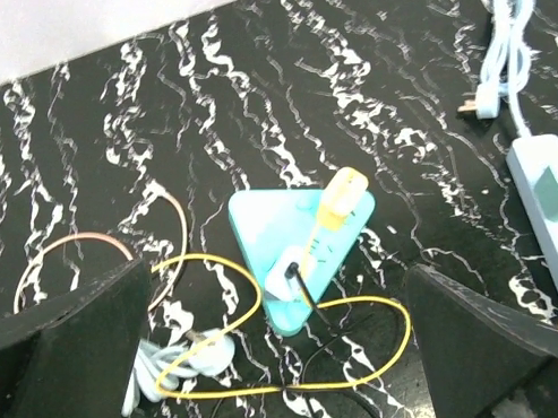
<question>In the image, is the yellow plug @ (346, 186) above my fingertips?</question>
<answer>yes</answer>
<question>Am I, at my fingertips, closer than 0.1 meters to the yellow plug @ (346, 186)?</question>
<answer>no</answer>
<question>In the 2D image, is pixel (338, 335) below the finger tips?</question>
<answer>yes</answer>
